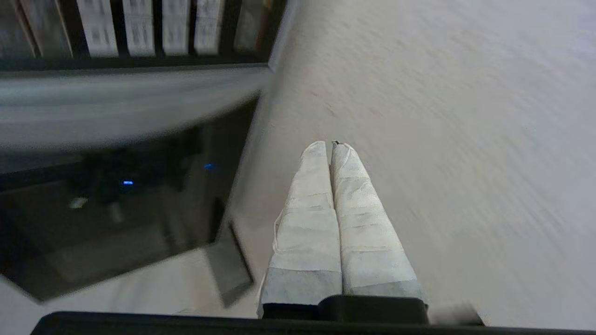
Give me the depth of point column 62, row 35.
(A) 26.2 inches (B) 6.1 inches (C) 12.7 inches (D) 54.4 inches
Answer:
(B) 6.1 inches
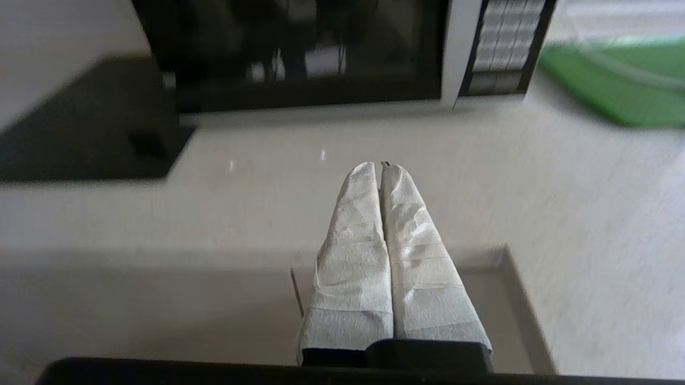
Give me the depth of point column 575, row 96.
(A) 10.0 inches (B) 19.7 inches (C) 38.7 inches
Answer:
(B) 19.7 inches
